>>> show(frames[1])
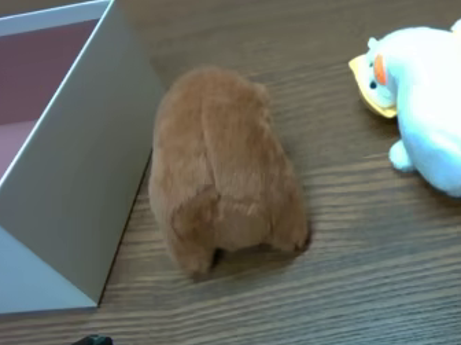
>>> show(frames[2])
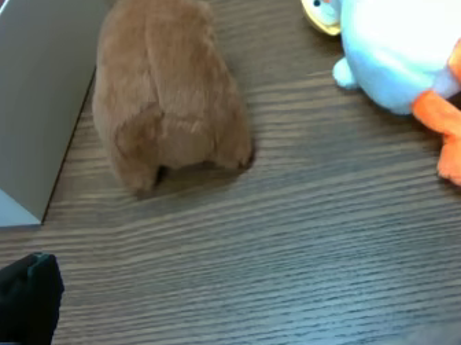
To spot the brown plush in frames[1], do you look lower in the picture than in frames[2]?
Yes
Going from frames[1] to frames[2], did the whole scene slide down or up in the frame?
Up
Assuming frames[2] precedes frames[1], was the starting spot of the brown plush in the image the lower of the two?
No
